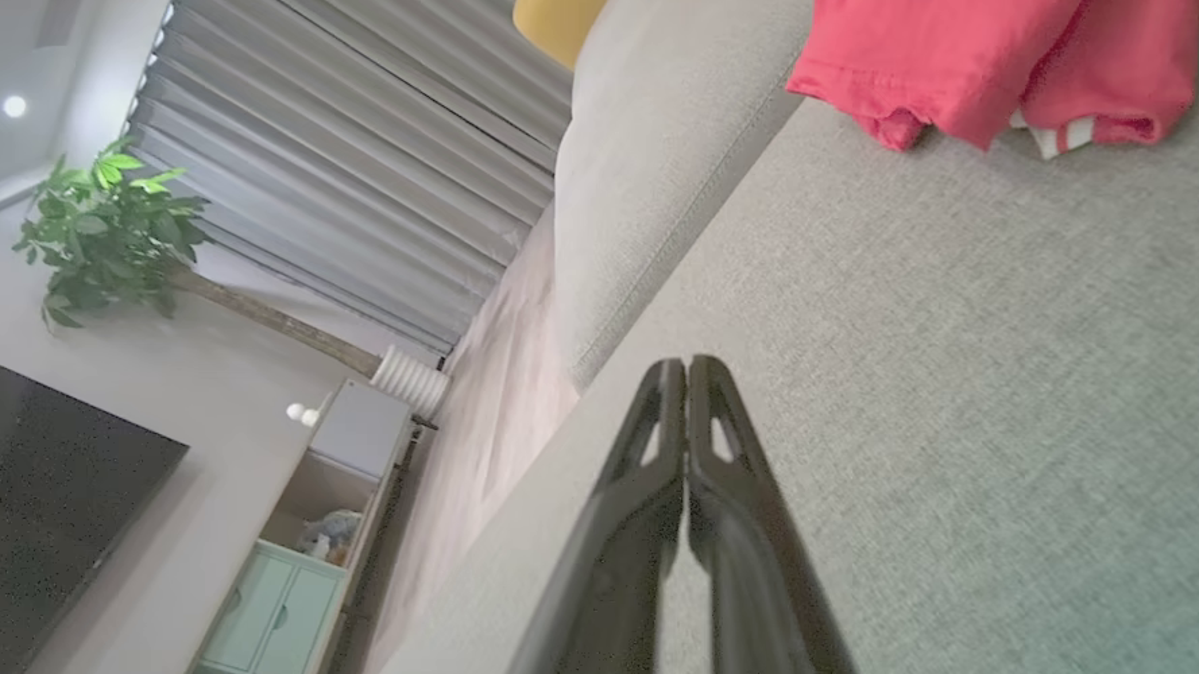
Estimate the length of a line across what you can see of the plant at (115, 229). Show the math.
Real size ≈ 78.0 cm
Opposite edges: (66, 326), (148, 167)
Size in pixels = √((148 − 66)² + (326 − 167)²) = 179 px
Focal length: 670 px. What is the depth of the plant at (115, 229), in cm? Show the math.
Depth = focal length × real size ÷ size in pixels = 670 × 78.0 ÷ 179 = 292.0 cm
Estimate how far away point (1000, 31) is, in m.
0.174
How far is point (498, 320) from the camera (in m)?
3.211
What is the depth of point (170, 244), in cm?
287.4
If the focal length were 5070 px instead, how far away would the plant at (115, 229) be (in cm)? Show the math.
Depth = focal length × real size ÷ size in pixels = 5070 × 78.0 ÷ 179 = 2209.3 cm
